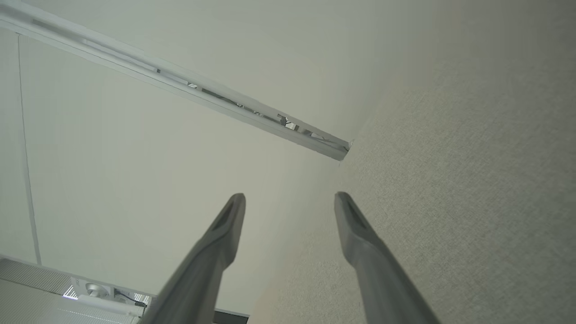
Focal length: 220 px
Q1. Of the two, the surface at 345,210 and the surface at 504,110, which is closest to the camera?
A1. surface at 345,210

Q2. Of the two, the surface at 382,149 and the surface at 274,209, which is closest to the camera?
A2. surface at 382,149

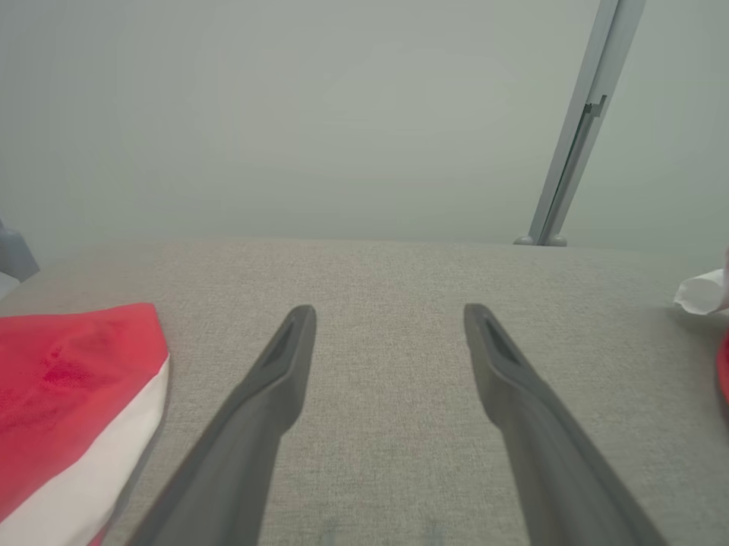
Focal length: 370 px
Q3. Of the two, the surface at 169,367 and the surface at 89,373, which is closest to the camera?
A3. surface at 89,373

Q4. Of the two, the surface at 568,87 and the surface at 689,423, which is closest to the camera?
A4. surface at 689,423

